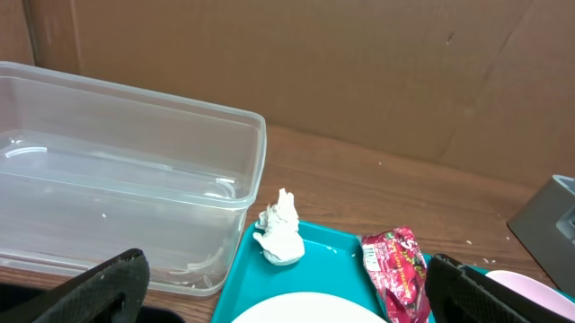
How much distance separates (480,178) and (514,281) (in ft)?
1.249

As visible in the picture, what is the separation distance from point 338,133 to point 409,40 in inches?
8.62

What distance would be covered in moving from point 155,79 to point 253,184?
19.02 inches

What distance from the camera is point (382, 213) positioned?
432 mm

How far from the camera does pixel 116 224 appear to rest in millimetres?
301

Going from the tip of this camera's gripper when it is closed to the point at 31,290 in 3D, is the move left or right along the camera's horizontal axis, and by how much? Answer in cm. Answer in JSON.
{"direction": "left", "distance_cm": 16.5}

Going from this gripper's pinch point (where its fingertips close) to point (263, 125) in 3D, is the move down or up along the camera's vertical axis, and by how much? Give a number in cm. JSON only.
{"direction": "up", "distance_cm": 7.8}

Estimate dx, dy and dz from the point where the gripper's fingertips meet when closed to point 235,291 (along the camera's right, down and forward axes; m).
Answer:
(-0.047, 0.083, 0.168)

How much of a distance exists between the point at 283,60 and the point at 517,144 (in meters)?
0.522

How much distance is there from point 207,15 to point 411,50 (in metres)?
0.381

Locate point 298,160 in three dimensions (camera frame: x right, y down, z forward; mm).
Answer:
(18, -4, 515)

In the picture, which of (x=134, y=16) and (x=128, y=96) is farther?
(x=134, y=16)

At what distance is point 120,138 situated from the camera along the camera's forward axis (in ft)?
1.247

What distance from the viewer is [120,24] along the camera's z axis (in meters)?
0.560

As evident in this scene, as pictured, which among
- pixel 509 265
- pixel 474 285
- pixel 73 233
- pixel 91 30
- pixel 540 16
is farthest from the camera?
pixel 91 30

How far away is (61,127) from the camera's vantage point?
1.211ft

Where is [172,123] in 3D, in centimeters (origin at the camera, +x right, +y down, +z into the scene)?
(-14.6, -4.9, 36.8)

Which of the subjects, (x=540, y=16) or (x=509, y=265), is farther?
(x=540, y=16)

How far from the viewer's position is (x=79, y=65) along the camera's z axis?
0.608m

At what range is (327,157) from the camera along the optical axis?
548 millimetres

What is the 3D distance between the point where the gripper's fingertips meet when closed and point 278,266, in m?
0.221

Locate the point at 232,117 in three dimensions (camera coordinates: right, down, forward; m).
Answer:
(-0.069, -0.056, 0.361)

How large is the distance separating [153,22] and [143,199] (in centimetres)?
47.5

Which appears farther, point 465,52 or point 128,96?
point 465,52

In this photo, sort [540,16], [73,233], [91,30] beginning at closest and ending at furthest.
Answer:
1. [73,233]
2. [540,16]
3. [91,30]

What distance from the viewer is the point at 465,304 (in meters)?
0.075

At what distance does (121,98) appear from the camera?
35.0 cm
